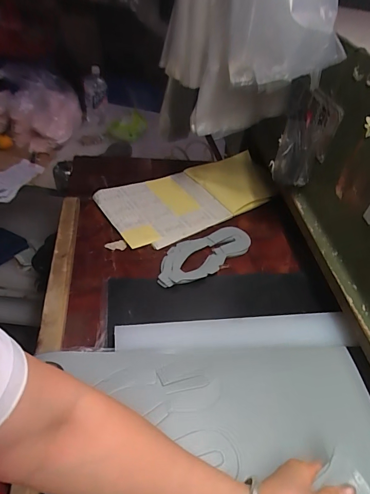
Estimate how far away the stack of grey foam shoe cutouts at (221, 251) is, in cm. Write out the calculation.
Edge pixels: (159, 271), (251, 240)
Actual size ≈ 19.2 cm
Size in the image = √((251 − 159)² + (271 − 240)²) = 97 px
Focal length ≈ 360 px
Depth = focal length × actual size / size in the image = 360 × 19.2 / 97 = 71.3 cm
